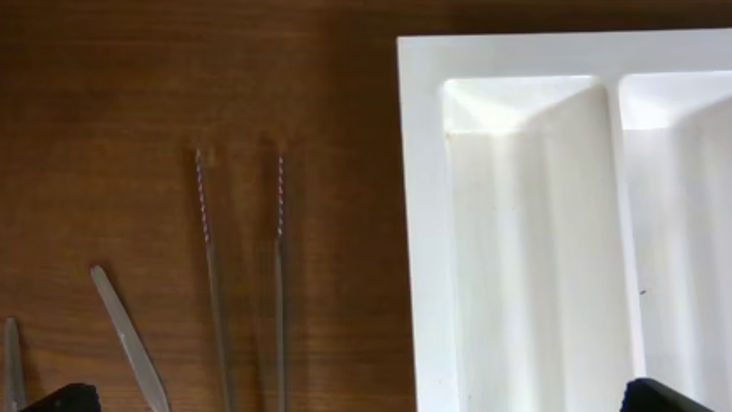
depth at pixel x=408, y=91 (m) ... 0.234
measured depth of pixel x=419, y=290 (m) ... 0.221
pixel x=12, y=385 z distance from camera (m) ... 0.259
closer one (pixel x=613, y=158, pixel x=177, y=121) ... pixel x=613, y=158
